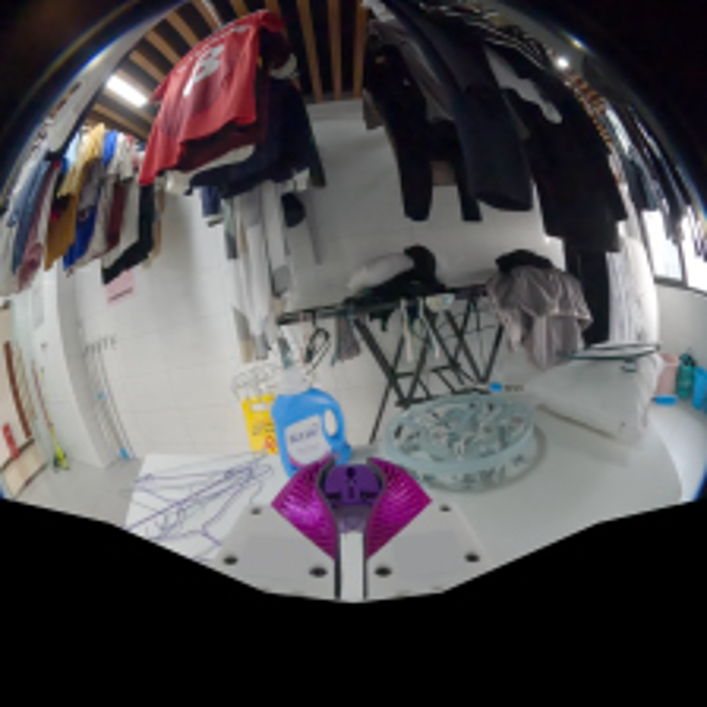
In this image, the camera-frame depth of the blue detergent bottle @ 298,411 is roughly 52.1cm.
